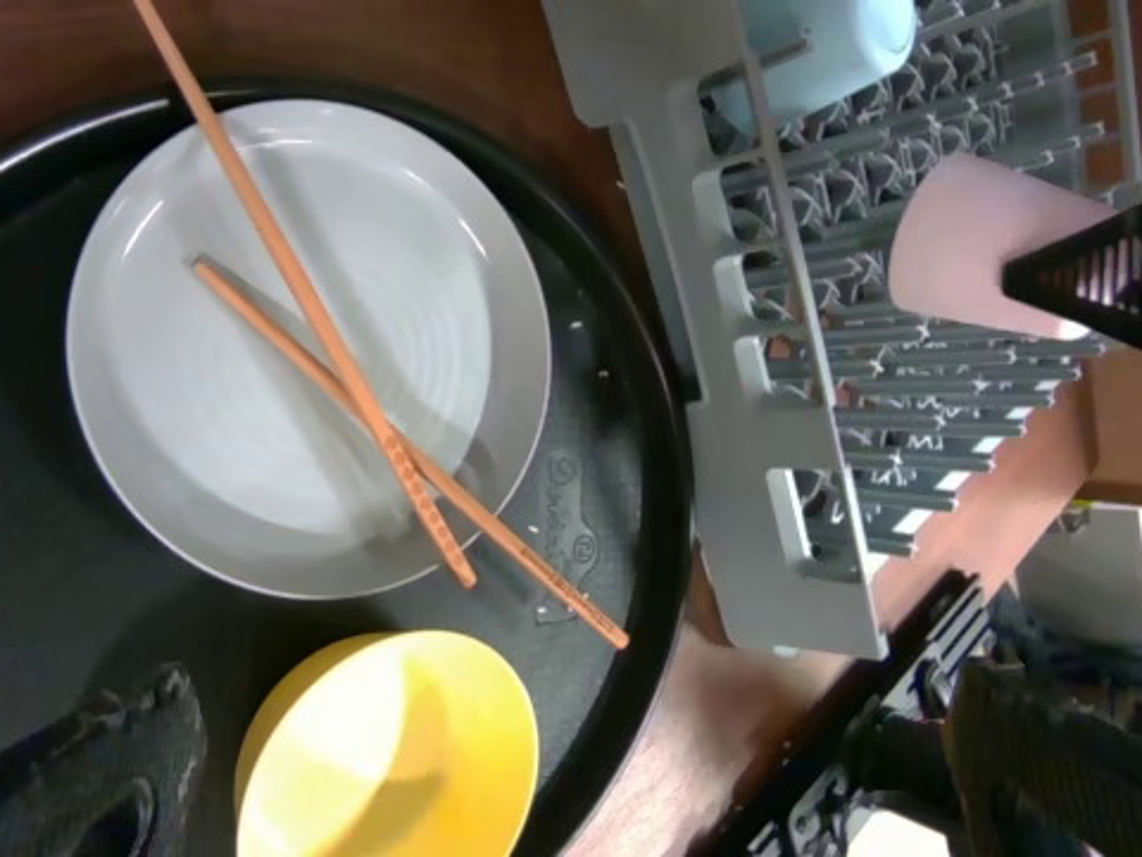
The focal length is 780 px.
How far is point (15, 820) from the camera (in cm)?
6.5
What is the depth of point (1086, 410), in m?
0.821
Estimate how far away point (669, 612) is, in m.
0.413
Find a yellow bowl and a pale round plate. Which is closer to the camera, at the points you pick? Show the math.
Yellow bowl: pixel (384, 772), depth ≈ 32.8 cm
Pale round plate: pixel (248, 472), depth ≈ 28.9 cm
Depths: 28.9 < 32.8
Closer to the camera: pale round plate
